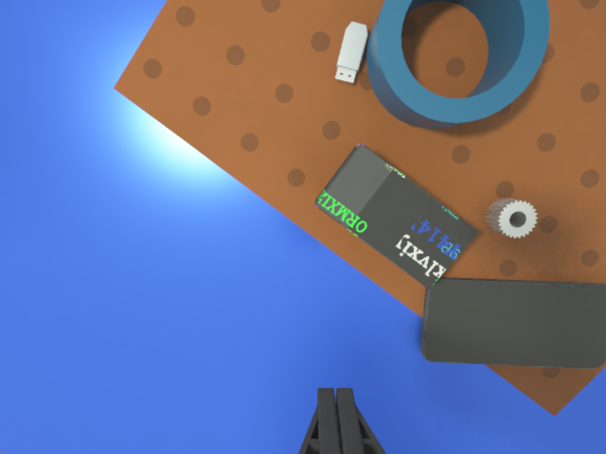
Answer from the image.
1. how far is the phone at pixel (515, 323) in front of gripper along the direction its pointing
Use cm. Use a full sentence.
To be level with the phone at pixel (515, 323), the gripper must still advance 15.3 centimetres.
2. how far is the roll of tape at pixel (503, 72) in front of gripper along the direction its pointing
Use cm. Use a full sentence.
To be level with the roll of tape at pixel (503, 72), the gripper must still advance 12.5 centimetres.
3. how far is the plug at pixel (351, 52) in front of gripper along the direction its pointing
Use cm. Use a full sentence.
To be level with the plug at pixel (351, 52), the gripper must still advance 15.4 centimetres.
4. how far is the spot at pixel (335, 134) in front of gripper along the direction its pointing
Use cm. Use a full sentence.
To be level with the spot at pixel (335, 134), the gripper must still advance 16.4 centimetres.
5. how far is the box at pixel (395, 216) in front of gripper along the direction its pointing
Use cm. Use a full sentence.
To be level with the box at pixel (395, 216), the gripper must still advance 12.0 centimetres.
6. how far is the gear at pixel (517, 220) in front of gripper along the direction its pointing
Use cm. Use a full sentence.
To be level with the gear at pixel (517, 220), the gripper must still advance 15.1 centimetres.
